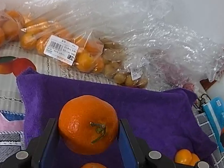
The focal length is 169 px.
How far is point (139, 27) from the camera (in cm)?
32.0
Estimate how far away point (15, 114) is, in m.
0.205
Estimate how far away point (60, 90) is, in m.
0.224
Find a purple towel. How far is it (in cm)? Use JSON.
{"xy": [159, 117], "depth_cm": 31.4}
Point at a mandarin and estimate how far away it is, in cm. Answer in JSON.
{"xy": [88, 124], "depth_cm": 10.2}
